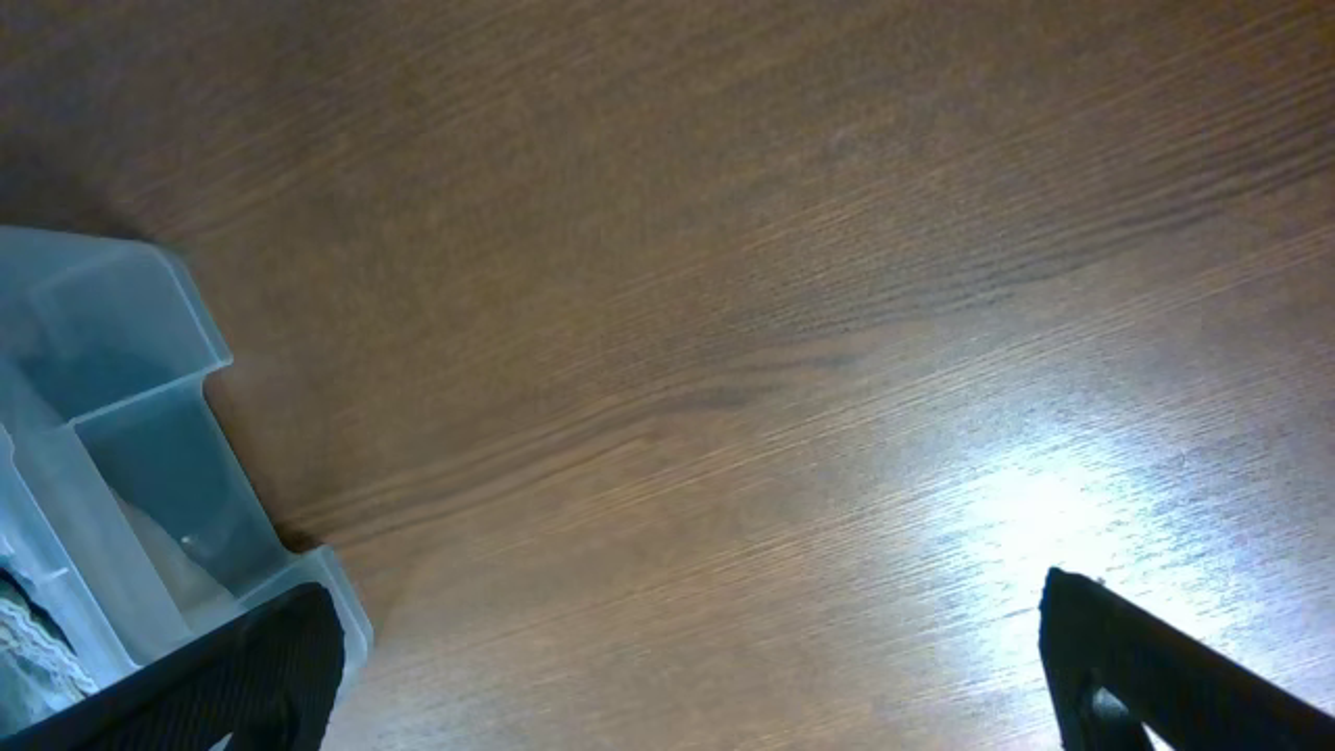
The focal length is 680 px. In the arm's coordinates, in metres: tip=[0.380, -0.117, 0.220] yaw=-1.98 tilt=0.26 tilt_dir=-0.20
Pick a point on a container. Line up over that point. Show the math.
Container: at (147, 553)
Spot straight below the gripper: (690, 363)
Gap right in the image ~ -0.205 m
Gap up in the image ~ -0.063 m
Image right, in the arm's axes = (cos(yaw), sin(yaw)) = (cos(-1.98), sin(-1.98)) = (-0.398, -0.917)
Image up, in the arm's axes = (-sin(yaw), cos(yaw)) = (0.917, -0.398)
Move = gap right * image right + gap up * image up = -0.205 * (-0.398, -0.917) + (-0.063) * (0.917, -0.398) = (0.024, 0.213) m
Target = tip + move = (0.380, -0.117) + (0.024, 0.213) = (0.404, 0.096) m
Length of the move = sqrt(0.024**2 + 0.213**2) = 0.214 m
Lined up to begin with (within 0.02 m)? 0.214 >= 0.02, so no
